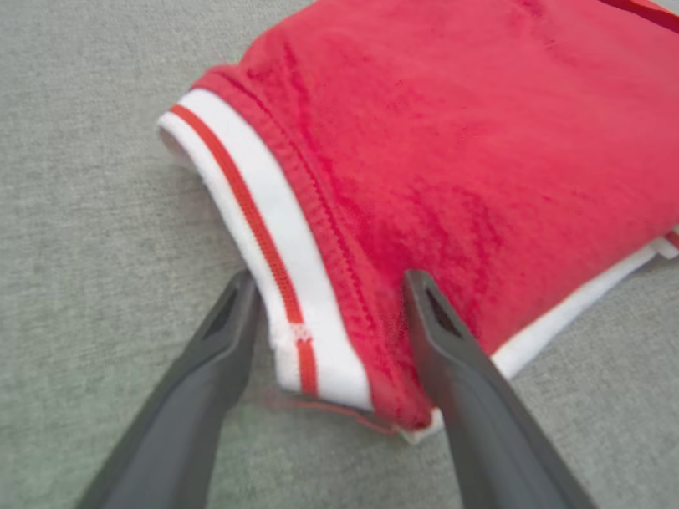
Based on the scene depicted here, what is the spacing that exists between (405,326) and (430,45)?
141 millimetres

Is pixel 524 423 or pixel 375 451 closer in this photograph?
pixel 524 423

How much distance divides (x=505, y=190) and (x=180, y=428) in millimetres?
108

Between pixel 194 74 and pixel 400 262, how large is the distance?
11.8cm

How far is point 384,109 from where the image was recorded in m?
0.14

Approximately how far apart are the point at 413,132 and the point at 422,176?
2.0 cm

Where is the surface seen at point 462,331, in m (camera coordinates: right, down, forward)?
(0.026, 0.016, 0.083)

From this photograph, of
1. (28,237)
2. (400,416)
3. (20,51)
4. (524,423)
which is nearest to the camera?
(524,423)

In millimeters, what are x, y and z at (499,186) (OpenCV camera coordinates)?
(49, -21, 123)

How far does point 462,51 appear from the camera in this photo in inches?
7.45

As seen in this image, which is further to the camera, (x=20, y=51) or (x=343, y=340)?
(x=20, y=51)

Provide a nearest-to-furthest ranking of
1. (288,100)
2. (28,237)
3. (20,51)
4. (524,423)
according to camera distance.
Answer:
(524,423) → (28,237) → (288,100) → (20,51)

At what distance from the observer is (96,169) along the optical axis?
12.7 centimetres

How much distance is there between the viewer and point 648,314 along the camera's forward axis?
13.2 cm

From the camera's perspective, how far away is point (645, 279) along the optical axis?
0.14m

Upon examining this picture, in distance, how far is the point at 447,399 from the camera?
0.07m

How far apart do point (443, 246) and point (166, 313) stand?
0.08 meters

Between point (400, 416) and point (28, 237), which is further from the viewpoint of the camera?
point (28, 237)

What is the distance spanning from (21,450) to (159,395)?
4.1cm

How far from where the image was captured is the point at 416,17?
193mm

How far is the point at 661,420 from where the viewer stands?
109 mm

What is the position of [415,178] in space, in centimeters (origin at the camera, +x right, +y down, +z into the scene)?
(2.3, -2.3, 12.2)

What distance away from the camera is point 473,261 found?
0.369 feet
